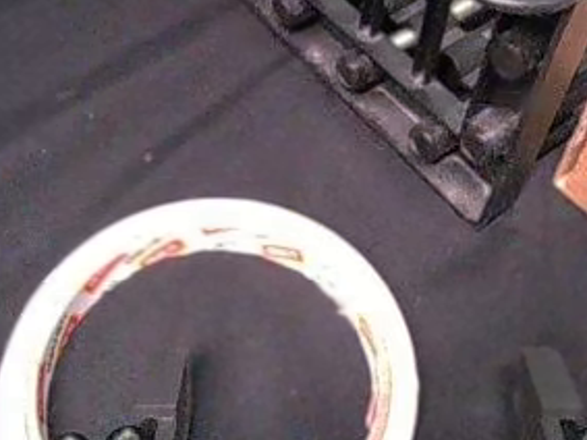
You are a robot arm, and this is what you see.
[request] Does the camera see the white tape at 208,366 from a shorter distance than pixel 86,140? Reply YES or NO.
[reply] YES
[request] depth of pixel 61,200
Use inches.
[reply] about 8.8in
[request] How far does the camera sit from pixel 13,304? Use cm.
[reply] about 20.7cm
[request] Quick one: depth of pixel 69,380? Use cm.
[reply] about 19.7cm
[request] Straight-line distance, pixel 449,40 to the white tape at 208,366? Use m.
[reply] about 0.122m
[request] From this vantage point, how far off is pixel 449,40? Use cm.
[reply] about 24.7cm
